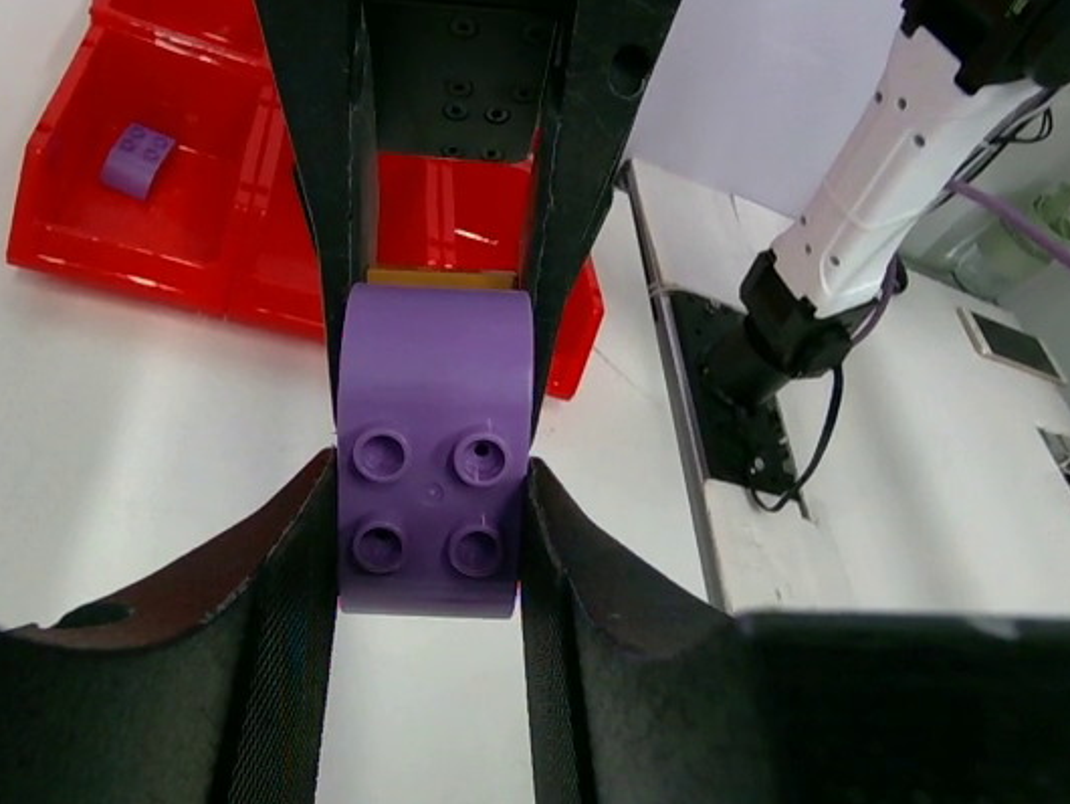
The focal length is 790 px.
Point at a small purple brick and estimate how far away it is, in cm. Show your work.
Pixel: (138, 158)
Edge pixels: (113, 148), (158, 170)
Apparent size = sqrt((158 - 113)^2 + (170 - 148)^2) = 50 px
Actual size ≈ 3.3 cm
Distance from the camera = focal length * actual size / apparent size = 790 * 3.3 / 50 = 52.1 cm
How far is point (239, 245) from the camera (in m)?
0.464
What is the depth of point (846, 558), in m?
0.625
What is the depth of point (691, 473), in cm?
60.1
